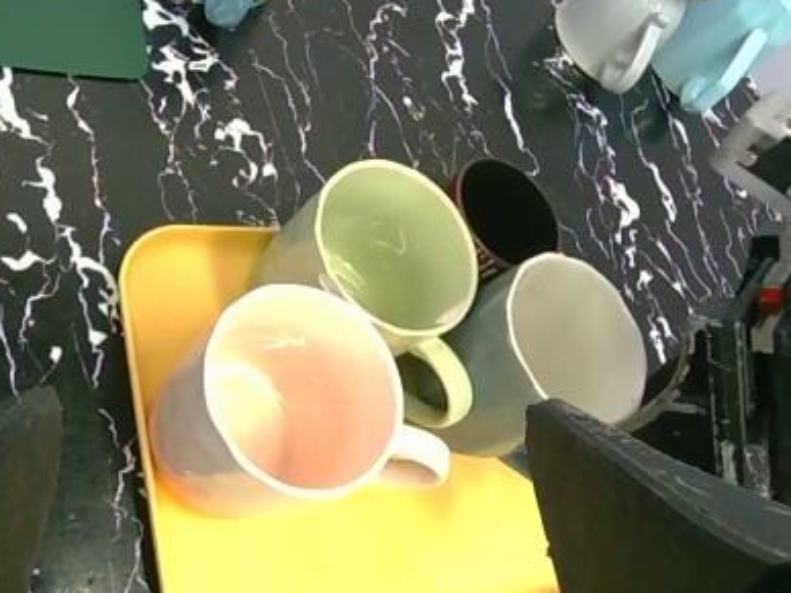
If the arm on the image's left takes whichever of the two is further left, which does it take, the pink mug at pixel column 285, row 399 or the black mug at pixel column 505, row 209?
the pink mug
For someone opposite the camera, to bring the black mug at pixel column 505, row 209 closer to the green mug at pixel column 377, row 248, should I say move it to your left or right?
right
